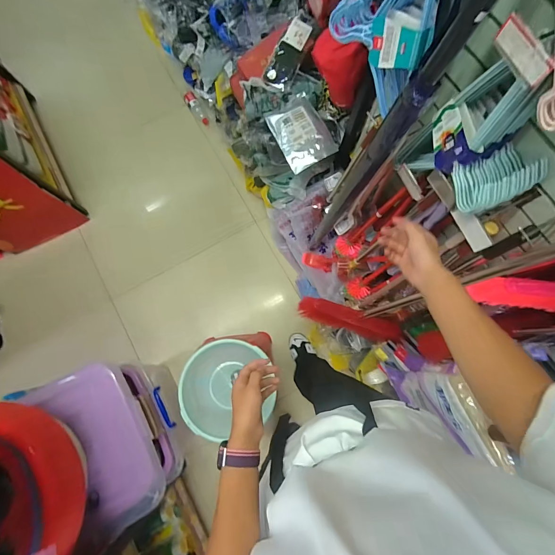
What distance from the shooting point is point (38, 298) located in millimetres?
1549

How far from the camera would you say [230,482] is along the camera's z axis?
1.417ft

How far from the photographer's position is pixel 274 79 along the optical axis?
1110 mm

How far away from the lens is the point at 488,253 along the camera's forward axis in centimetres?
67.1

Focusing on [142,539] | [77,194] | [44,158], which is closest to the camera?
[142,539]

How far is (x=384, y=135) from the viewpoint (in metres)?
0.677

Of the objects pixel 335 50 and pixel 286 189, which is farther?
pixel 286 189

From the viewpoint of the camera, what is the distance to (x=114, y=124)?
7.262 feet

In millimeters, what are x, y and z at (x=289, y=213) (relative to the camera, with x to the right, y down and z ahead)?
(50, -276, 1327)

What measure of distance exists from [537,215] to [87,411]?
1.260 m

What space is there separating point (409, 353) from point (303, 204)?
721 millimetres

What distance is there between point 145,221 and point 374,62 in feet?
5.052

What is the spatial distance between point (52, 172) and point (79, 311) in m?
0.690

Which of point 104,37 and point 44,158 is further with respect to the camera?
point 104,37

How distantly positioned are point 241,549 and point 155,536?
949 millimetres

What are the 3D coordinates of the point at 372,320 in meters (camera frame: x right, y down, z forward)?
(0.332, 0.150, 1.081)

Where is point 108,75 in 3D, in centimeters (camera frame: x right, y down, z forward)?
(-114.6, -137.4, 209.2)

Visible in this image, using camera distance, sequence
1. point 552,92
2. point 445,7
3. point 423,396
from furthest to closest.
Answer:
point 423,396 → point 445,7 → point 552,92

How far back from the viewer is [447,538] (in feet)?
0.671

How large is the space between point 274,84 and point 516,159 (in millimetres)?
851

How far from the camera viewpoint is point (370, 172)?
809 millimetres

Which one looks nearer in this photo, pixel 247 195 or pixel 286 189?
pixel 286 189

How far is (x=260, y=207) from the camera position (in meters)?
1.570
